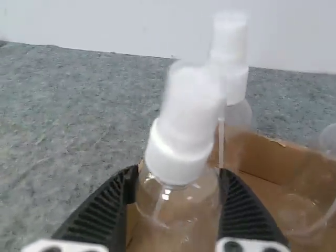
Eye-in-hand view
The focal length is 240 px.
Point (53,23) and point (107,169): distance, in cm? 29.4
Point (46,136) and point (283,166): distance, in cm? 25.8
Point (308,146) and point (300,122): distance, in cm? 3.8
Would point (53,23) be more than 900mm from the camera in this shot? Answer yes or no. no
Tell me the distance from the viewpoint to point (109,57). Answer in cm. 39.7
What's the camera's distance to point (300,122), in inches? 11.4
